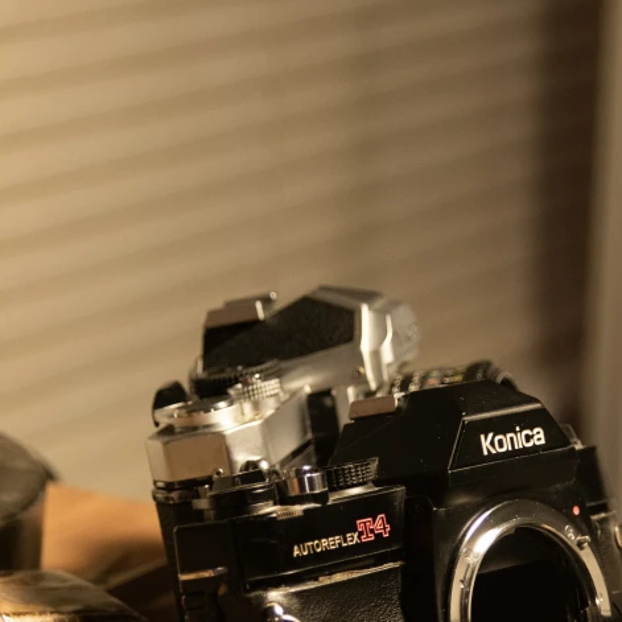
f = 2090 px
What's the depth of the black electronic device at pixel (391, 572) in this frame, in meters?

0.452 meters

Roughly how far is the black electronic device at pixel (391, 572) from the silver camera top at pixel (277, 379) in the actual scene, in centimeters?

7.4 centimeters

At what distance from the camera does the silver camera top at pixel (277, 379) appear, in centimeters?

50.7 centimeters

